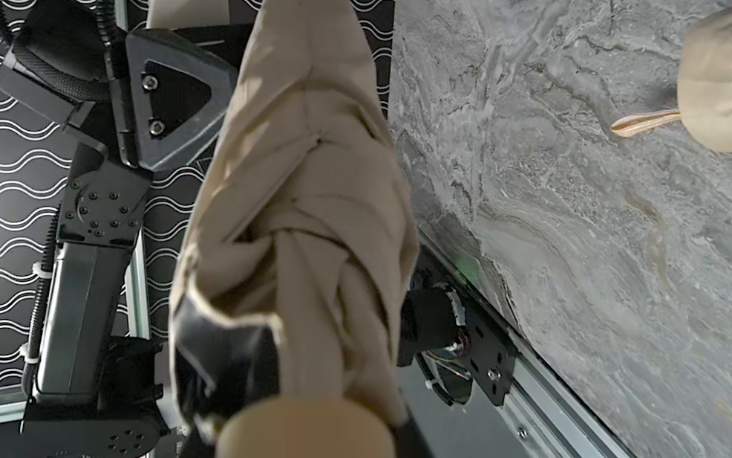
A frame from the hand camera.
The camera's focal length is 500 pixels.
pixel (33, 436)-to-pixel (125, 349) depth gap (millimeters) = 74
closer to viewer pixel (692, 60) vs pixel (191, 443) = pixel (191, 443)
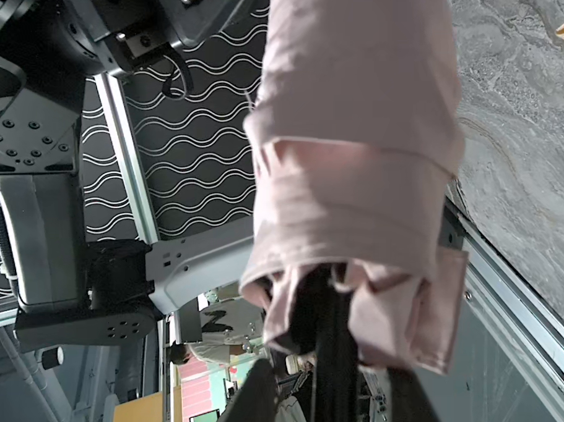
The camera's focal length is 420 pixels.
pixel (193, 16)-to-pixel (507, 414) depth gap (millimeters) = 238
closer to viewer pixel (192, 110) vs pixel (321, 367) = pixel (321, 367)
